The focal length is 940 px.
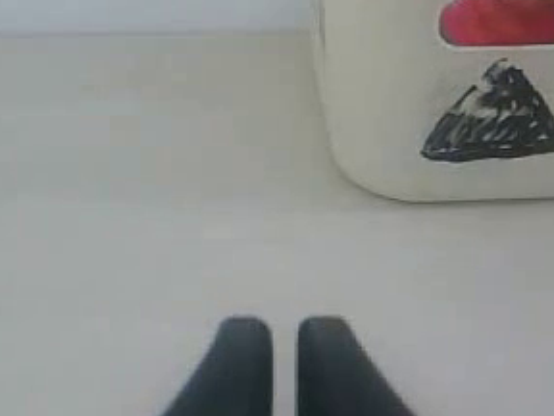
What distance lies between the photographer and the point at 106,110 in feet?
1.887

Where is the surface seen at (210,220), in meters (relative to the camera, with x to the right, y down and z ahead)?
(-0.034, 0.006, 0.479)

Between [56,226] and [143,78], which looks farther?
[143,78]

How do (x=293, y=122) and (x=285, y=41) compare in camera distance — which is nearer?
(x=293, y=122)

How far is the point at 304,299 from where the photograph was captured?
1.402 feet

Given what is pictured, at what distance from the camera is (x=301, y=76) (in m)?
0.615

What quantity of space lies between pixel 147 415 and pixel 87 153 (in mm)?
206

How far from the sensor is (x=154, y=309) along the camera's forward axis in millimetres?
422

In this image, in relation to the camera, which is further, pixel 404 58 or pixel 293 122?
pixel 293 122

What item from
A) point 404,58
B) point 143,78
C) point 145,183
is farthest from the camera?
point 143,78

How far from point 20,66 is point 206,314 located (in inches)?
11.35

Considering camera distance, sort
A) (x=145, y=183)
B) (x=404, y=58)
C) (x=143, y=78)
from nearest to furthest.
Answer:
1. (x=404, y=58)
2. (x=145, y=183)
3. (x=143, y=78)

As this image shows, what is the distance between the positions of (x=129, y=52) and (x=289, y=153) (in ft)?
0.566

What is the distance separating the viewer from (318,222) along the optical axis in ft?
1.564

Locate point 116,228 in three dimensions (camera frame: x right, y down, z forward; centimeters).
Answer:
(-8.0, 1.0, 47.4)

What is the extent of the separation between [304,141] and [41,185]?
0.149m

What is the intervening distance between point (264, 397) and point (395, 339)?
32.0 centimetres

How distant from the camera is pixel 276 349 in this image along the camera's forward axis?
4.03 inches

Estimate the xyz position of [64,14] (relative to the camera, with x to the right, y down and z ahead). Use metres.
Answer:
(-0.150, -0.136, 0.665)

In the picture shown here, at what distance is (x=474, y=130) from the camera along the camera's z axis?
1.497 feet

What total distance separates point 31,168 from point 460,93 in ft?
0.775

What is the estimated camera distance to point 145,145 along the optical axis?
542 mm

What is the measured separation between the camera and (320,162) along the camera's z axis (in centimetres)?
52.6
